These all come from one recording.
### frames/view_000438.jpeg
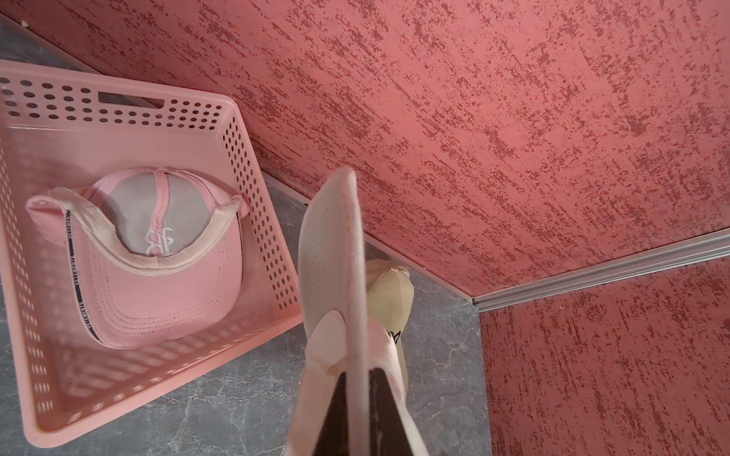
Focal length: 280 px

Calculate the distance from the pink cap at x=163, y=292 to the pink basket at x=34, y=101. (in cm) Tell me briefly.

About 24.0 cm.

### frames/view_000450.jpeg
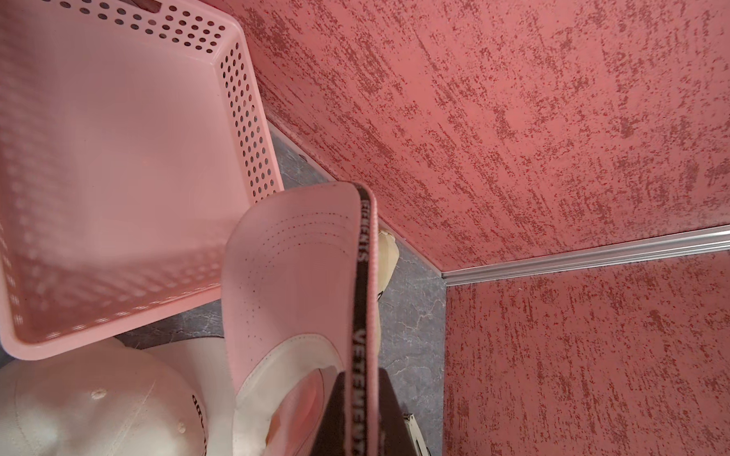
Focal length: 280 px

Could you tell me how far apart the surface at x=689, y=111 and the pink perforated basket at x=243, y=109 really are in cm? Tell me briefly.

Somewhere around 61.5 cm.

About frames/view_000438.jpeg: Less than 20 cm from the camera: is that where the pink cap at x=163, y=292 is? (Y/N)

N.

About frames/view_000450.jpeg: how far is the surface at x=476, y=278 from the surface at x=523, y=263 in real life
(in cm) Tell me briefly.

Approximately 13.7 cm.

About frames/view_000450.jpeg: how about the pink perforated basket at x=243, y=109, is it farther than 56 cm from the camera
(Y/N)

N.

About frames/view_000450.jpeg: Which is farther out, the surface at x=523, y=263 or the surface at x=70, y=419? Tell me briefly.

The surface at x=523, y=263 is the farther one.

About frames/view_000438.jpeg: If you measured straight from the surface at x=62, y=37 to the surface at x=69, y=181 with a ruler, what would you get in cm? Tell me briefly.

It's about 21.6 cm.

